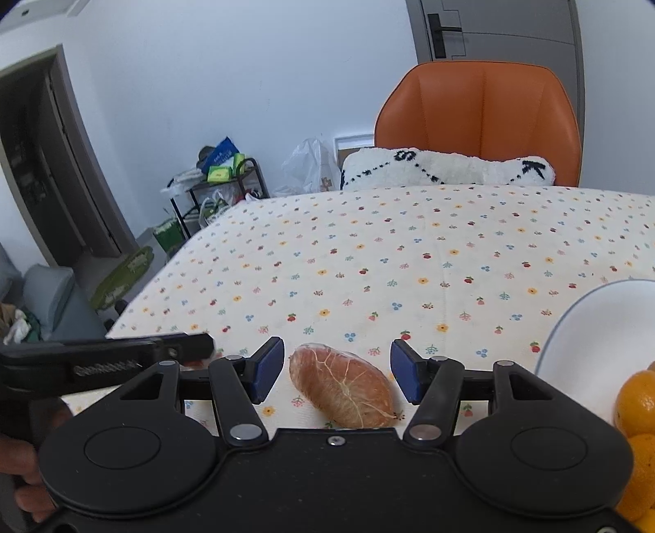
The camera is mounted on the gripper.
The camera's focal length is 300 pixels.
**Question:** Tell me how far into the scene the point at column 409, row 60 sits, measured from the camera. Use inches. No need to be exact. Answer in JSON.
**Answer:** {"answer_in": 47}

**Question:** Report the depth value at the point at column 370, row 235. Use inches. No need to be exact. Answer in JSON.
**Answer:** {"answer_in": 12}

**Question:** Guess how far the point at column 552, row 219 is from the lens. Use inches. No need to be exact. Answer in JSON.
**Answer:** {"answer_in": 10}

